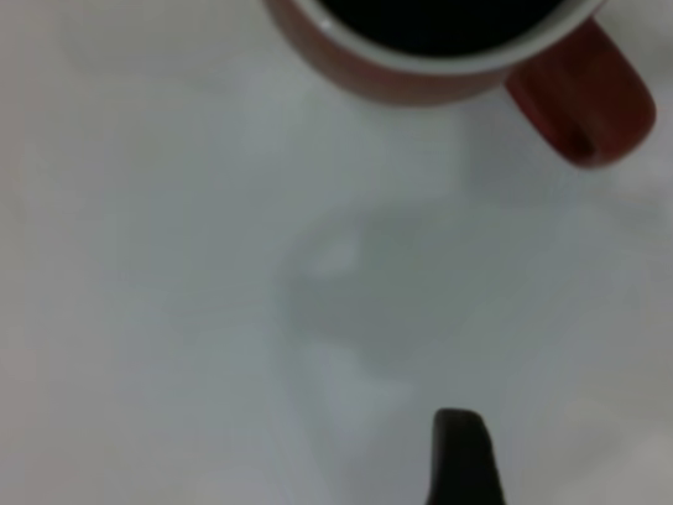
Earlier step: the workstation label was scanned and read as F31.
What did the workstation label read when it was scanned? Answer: The workstation label read F31.
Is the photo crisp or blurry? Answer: The photo is somewhat blurry, with soft edges and little fine detail.
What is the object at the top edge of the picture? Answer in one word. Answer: Cup
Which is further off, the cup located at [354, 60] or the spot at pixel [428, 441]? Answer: the spot at pixel [428, 441]
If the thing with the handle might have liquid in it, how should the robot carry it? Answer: Keep it upright and move slowly
